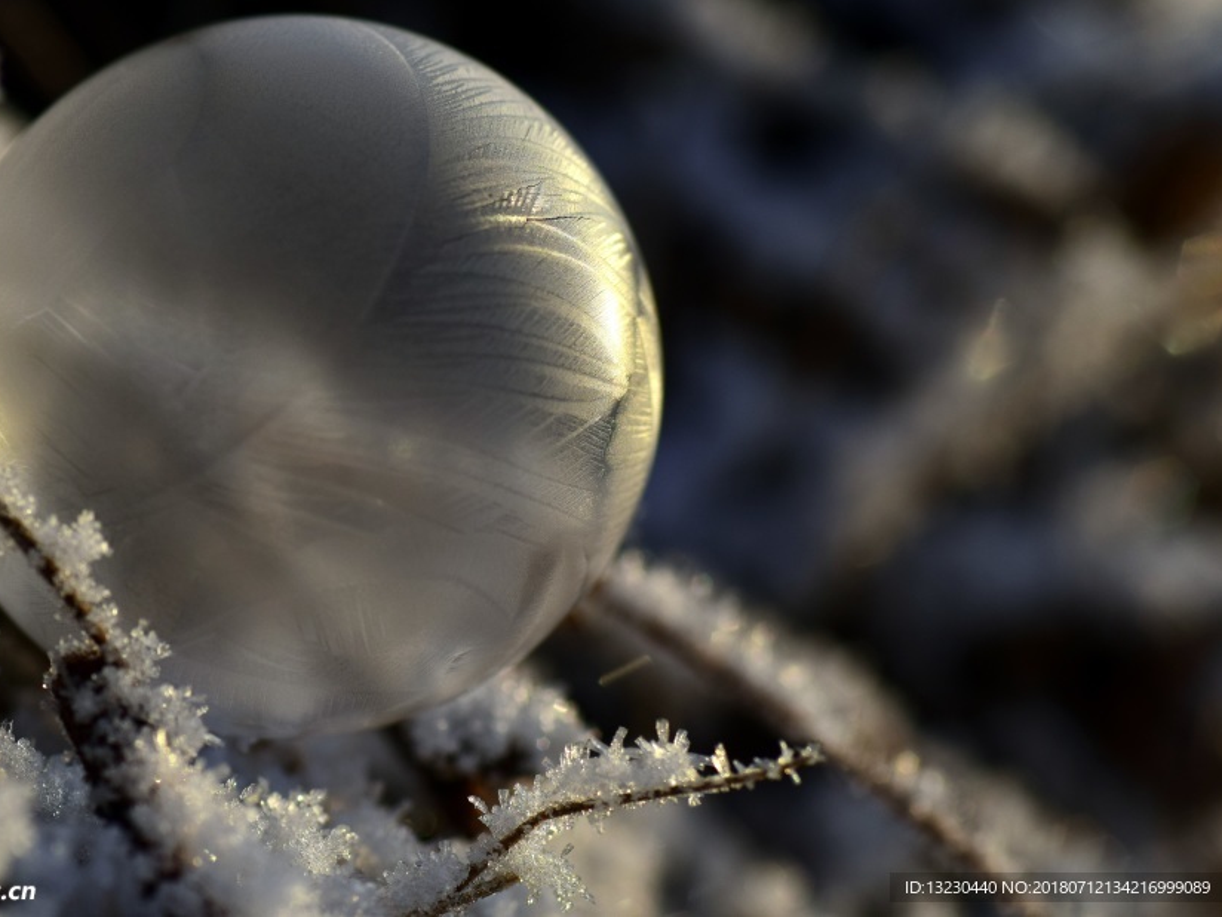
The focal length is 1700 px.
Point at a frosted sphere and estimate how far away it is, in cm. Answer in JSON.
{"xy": [304, 362], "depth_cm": 8.9}
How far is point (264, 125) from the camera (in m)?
0.093
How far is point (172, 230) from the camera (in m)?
0.090
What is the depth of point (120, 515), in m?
0.092
